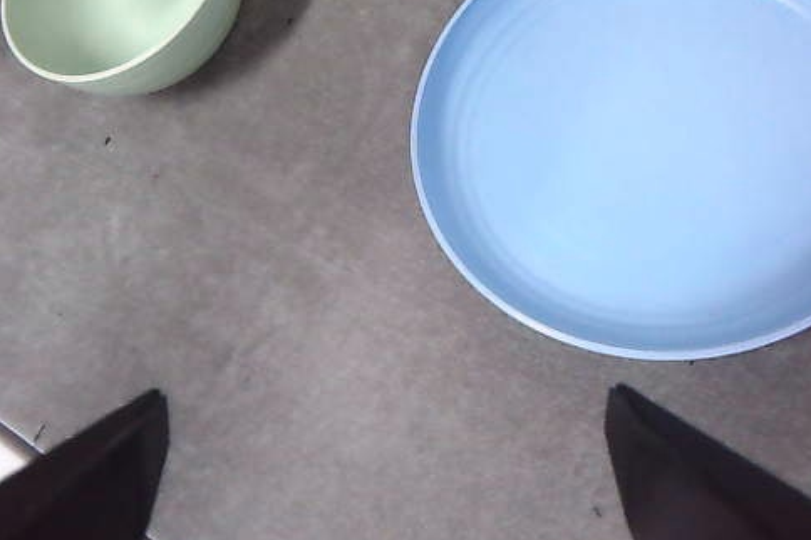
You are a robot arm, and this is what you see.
Along the gripper's pointing direction, would the blue plate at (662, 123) lie beyond a 100 mm advance? Yes
What translation of the gripper, in its own frame, lands the fingertips on the green bowl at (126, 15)? Roughly 147 mm left, 30 mm up and 340 mm forward.
Sideways move to line up with the blue plate, please. Approximately 118 mm right.
